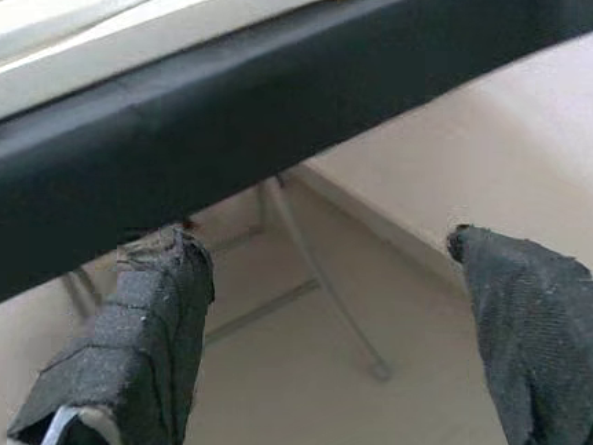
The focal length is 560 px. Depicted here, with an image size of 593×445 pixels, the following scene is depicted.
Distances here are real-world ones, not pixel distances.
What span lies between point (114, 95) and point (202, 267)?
420mm

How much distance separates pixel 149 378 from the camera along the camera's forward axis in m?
0.07

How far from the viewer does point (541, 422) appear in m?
0.07

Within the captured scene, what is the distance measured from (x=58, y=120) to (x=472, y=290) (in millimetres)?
439

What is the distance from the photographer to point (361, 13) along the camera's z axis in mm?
503

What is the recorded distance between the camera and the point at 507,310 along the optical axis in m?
0.09

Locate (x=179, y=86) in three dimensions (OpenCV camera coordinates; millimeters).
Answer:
(-100, -116, 470)

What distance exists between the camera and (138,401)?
0.07m

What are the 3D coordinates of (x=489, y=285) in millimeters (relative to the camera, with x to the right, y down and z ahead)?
(32, 10, 93)

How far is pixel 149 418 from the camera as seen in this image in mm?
71

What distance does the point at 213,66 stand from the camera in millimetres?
484

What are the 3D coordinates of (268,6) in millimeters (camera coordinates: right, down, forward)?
(-27, -208, 528)

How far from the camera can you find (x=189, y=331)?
88 millimetres

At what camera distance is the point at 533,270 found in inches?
3.17
